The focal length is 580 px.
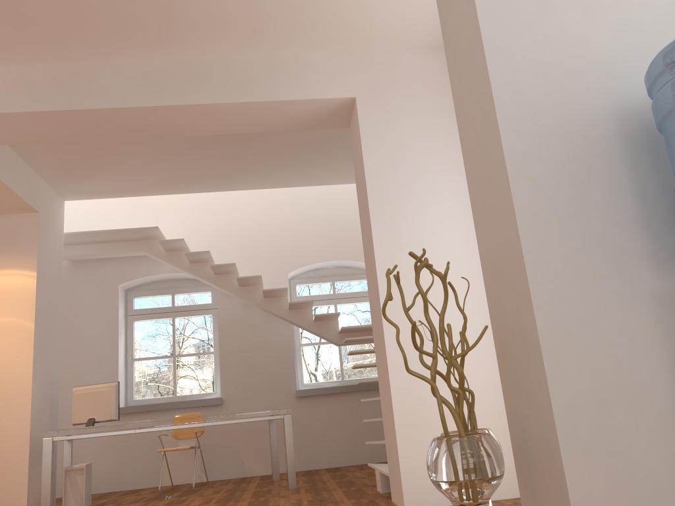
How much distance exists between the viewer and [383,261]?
419cm

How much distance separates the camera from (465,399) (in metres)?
1.84

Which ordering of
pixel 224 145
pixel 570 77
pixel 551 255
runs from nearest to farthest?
pixel 551 255 → pixel 570 77 → pixel 224 145

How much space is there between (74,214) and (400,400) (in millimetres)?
6080

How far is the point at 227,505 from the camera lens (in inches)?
192

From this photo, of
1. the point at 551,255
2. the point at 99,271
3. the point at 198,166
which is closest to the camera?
the point at 551,255

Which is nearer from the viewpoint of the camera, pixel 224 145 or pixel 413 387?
pixel 413 387

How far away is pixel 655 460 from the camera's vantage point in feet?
5.04

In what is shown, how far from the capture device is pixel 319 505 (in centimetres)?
435

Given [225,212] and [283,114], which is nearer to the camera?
[283,114]

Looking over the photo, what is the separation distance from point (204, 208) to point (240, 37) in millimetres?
4280

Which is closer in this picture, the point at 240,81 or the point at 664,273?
the point at 664,273

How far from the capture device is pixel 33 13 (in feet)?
12.8

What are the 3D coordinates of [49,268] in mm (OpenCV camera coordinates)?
(-3120, 168, 6338)

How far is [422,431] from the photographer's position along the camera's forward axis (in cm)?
389

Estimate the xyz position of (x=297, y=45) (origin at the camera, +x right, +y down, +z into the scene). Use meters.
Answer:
(-0.31, -1.60, 4.49)

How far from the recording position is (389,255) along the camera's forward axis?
4.21 meters

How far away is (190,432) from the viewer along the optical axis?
23.0ft

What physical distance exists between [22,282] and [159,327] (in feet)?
13.3

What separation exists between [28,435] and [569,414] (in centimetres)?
551

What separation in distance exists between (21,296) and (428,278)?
4.22 meters

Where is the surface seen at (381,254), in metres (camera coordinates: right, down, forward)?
(0.32, 0.01, 4.20)

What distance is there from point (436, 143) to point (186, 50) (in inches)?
79.7
